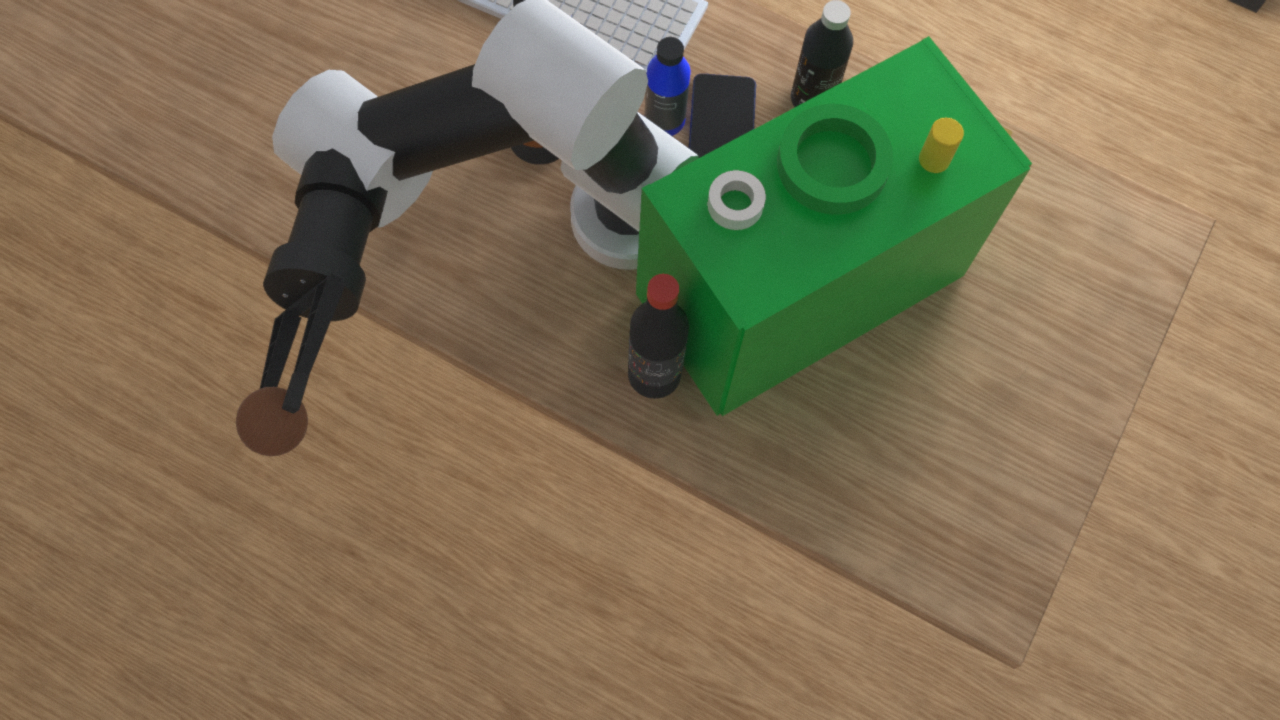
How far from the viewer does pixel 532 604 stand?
2.050 meters

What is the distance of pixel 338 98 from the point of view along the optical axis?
1150 mm

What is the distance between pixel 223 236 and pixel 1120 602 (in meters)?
1.494

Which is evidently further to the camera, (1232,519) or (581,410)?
(1232,519)

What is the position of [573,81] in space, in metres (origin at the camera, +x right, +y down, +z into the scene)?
(-0.054, -0.226, 1.038)

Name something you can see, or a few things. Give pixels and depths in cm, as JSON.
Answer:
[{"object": "bottle", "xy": [667, 86], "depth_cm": 144.0}]

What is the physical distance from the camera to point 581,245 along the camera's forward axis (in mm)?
1473

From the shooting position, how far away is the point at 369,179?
113.0 centimetres

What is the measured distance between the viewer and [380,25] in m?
1.585

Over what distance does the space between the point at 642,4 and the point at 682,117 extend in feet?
0.576

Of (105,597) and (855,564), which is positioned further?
(105,597)

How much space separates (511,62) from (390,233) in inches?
18.85

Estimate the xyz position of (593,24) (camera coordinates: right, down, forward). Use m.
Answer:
(-0.057, -0.413, 1.573)

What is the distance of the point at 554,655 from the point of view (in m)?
2.022

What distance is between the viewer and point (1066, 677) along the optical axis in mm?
2030

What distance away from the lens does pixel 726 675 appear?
2017 millimetres

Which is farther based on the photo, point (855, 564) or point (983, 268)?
point (983, 268)

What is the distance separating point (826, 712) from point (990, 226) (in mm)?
951
